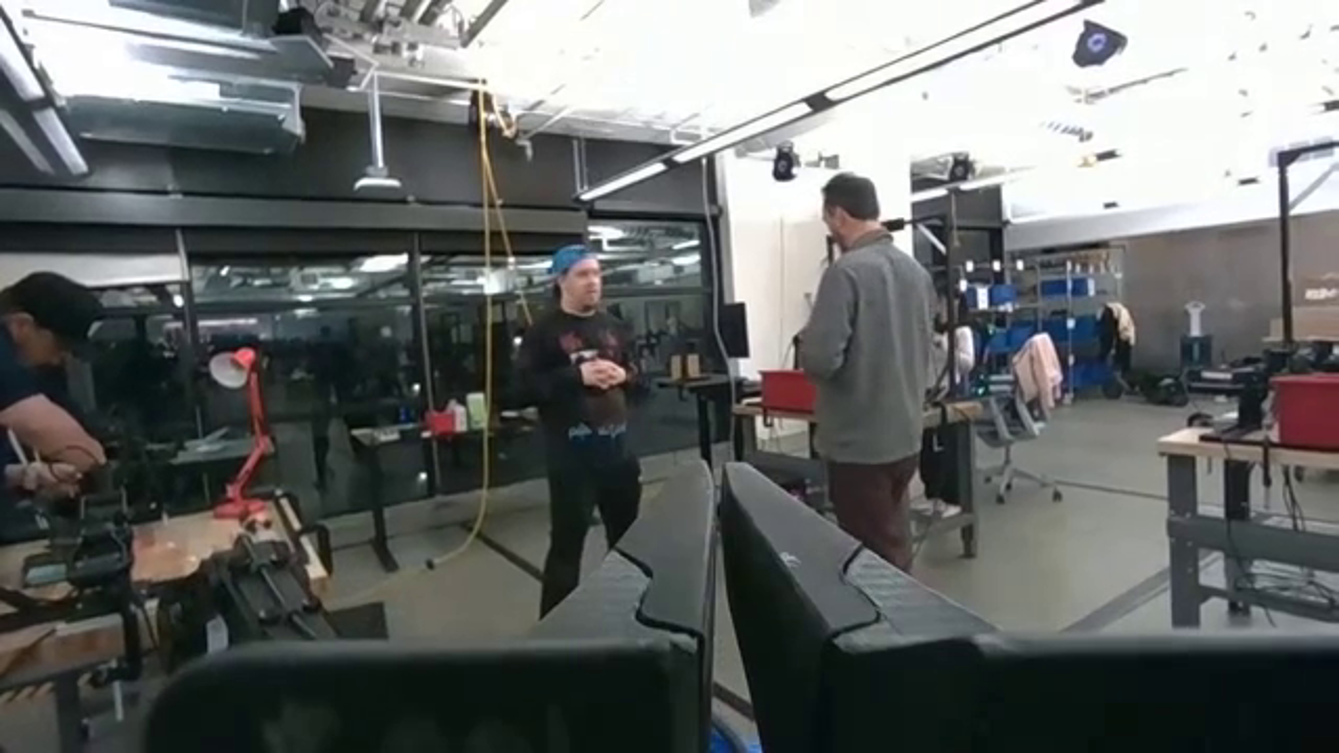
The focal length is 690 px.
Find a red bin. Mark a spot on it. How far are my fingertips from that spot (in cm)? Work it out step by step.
Where the fingertips would meet: pixel (733, 488), depth: about 10.9 cm
Red bin: pixel (1308, 390), depth: about 214.9 cm
Ahead = object depth - fingertip depth = 214.9 - 10.9 = 204.0 cm
Right of the fingertips: about 202.8 cm
Down from the fingertips: about 4.2 cm
Distance = sqrt(ahead^2 + right^2 + down^2) = sqrt(204.0^2 + 202.8^2 + 4.2^2) = 287.7 cm
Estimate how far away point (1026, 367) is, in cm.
466.7
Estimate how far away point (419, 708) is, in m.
0.04
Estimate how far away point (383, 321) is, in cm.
497.0
